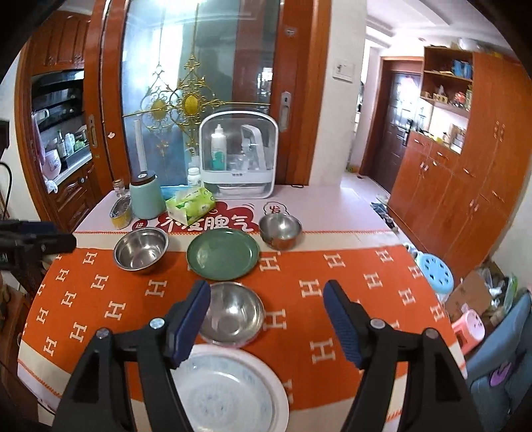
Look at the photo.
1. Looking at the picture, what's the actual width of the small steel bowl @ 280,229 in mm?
115 mm
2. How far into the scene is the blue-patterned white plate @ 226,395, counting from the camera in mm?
238 mm
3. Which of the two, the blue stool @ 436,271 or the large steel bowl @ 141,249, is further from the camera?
the blue stool
